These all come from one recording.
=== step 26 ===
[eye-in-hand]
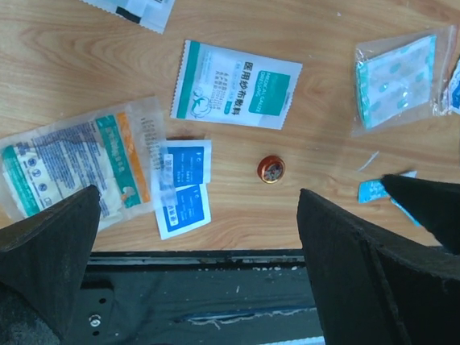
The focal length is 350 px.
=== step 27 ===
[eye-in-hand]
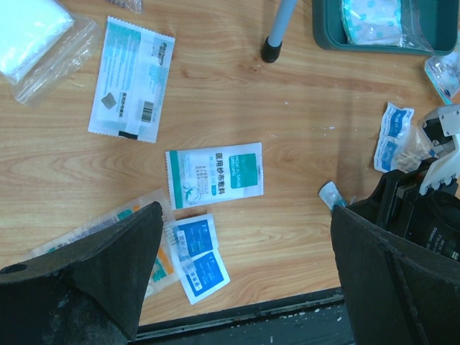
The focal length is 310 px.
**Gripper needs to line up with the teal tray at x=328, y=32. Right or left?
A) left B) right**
B

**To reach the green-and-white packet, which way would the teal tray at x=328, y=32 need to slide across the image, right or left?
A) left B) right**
A

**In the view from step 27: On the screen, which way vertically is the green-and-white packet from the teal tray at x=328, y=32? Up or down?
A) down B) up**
A

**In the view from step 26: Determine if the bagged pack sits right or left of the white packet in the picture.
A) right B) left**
B

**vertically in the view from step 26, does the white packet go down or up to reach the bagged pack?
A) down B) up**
A

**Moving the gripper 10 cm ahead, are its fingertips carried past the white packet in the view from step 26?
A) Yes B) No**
B

